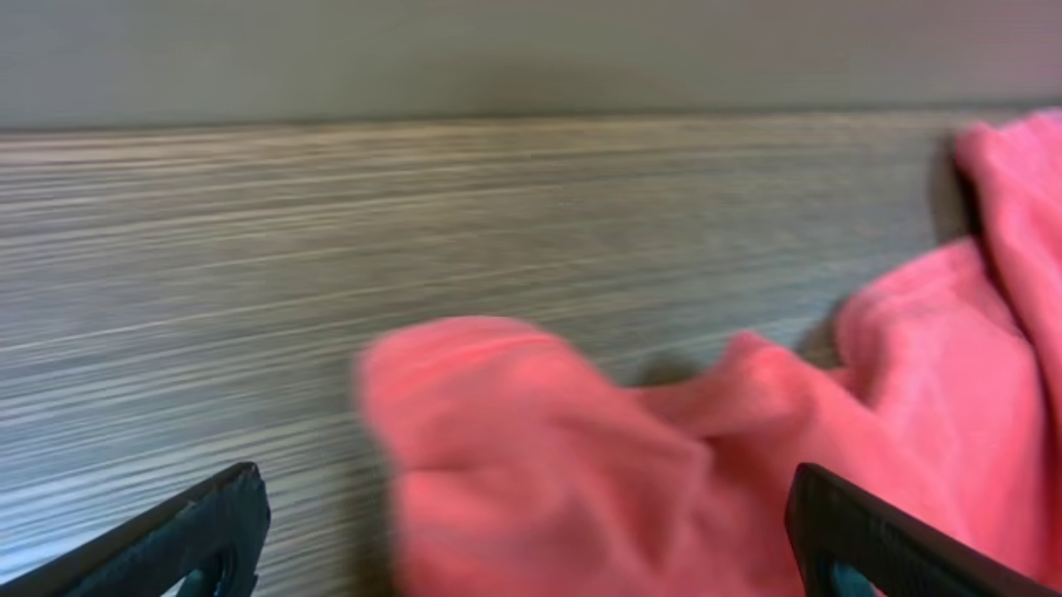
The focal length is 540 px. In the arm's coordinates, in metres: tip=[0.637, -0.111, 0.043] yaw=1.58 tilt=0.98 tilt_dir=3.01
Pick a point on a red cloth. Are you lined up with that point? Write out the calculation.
Red cloth: pixel (584, 488)
Going straight down, the gripper lands at: (494, 516)
Offset right in the picture ≈ 0.022 m
Offset up in the picture ≈ 0.007 m
Picture right, in the arm's axes = (cos(yaw), sin(yaw)) = (cos(1.58), sin(1.58)) = (-0.009, 1.000)
Picture up, in the arm's axes = (-sin(yaw), cos(yaw)) = (-1.000, -0.009)
Move = offset right × picture right + offset up × picture up = 0.022 × (-0.009, 1.000) + 0.007 × (-1.000, -0.009) = (-0.007, 0.022) m
New position = tip + move = (0.637, -0.111) + (-0.007, 0.022) = (0.630, -0.089) m
Length of the move = √((-0.007)² + 0.022²) = 0.023 m
Lined up (within 0.02 m)? 0.023 ≥ 0.02, so no
